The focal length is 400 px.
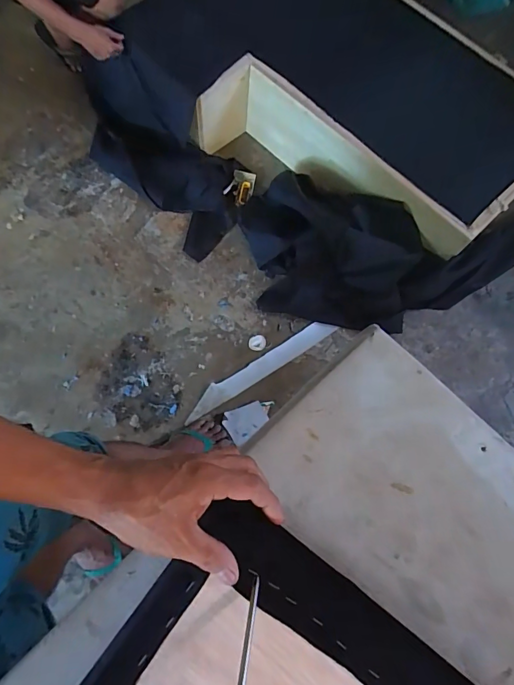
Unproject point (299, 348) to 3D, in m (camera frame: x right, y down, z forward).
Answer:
(0.138, 0.019, 1.308)

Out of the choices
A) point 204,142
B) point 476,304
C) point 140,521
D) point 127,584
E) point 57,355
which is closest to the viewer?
point 140,521

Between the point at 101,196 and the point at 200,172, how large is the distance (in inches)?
14.87

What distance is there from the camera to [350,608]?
32.3 centimetres

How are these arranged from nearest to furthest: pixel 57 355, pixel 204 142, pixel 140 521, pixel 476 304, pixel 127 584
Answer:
pixel 140 521, pixel 127 584, pixel 57 355, pixel 476 304, pixel 204 142

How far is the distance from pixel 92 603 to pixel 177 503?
15.8cm

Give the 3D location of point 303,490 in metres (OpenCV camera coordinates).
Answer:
(0.046, 0.148, 0.398)

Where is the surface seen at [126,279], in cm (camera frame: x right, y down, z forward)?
(-44.2, -21.4, 135.1)

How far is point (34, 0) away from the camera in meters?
1.256

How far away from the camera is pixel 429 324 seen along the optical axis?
1377 mm

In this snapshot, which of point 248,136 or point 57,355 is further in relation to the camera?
point 248,136

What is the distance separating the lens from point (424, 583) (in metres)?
0.378

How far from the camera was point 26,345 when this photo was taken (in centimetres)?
128.4

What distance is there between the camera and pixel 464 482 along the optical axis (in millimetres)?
408

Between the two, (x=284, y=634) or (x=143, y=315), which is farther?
(x=143, y=315)

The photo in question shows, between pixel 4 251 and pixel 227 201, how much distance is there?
79.9 cm

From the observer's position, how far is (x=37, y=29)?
62.79 inches

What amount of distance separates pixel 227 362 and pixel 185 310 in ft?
0.762

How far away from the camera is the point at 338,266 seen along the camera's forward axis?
1278mm

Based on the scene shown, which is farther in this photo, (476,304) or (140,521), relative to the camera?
(476,304)

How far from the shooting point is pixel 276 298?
135.0cm

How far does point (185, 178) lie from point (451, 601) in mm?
1397

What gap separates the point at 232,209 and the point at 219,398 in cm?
70.4
